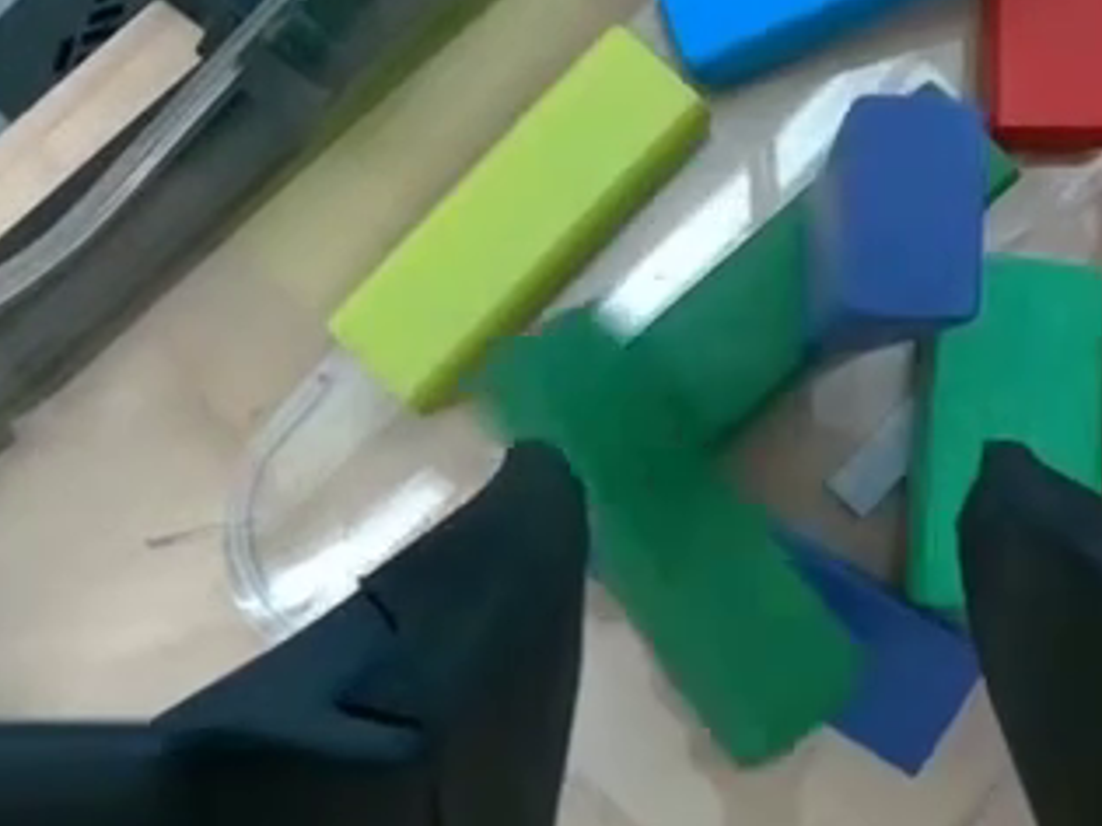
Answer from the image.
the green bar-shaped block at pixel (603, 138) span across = 0.026 m
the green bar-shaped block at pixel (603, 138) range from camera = 0.201 m
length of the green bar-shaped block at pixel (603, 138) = 0.075 m
